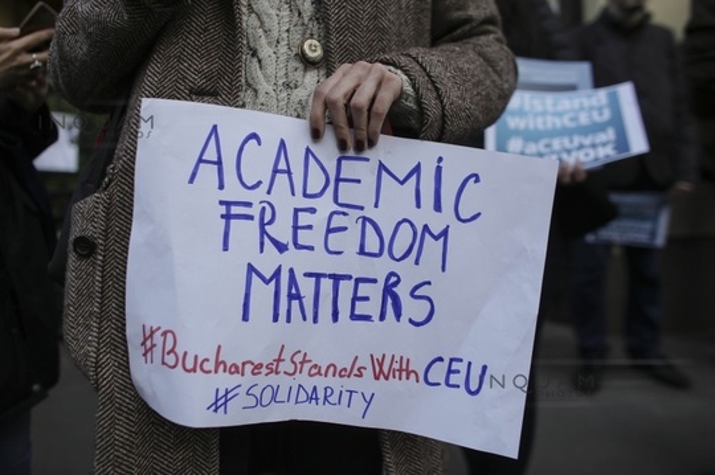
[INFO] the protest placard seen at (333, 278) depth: 4 ft
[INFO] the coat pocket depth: 4 ft
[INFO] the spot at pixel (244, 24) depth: 4 ft
